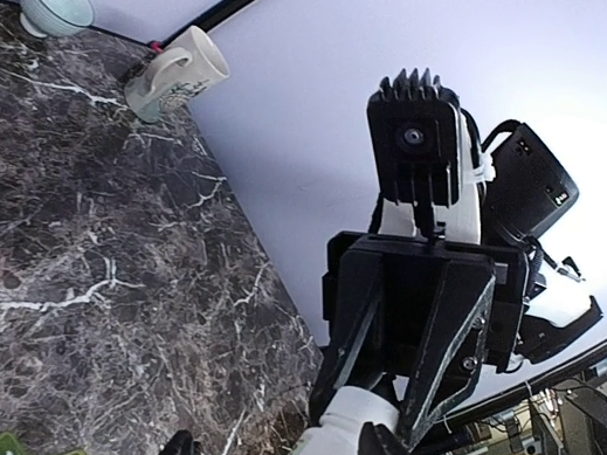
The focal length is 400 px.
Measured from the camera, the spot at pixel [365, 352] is 7.0in away.
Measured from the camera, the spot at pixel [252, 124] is 30.6in away.
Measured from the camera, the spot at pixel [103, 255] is 14.2in away.
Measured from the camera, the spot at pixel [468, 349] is 6.2in away.
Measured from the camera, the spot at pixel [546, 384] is 28.9in away.
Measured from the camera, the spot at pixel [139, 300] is 15.0in away.
